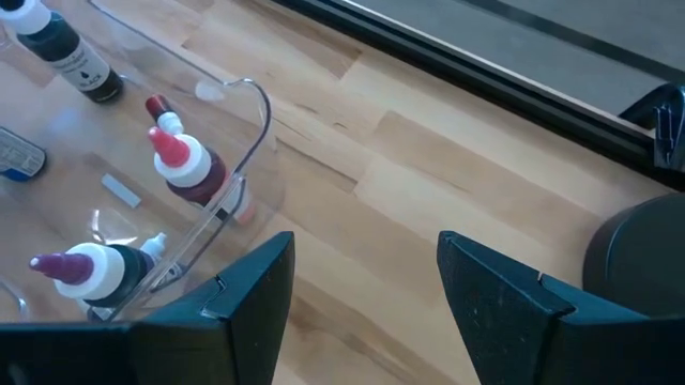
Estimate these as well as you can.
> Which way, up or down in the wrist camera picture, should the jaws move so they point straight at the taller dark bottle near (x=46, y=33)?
Up
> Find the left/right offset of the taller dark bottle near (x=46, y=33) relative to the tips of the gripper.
Left by 22.8 centimetres
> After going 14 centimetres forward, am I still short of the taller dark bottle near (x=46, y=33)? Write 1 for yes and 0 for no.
1
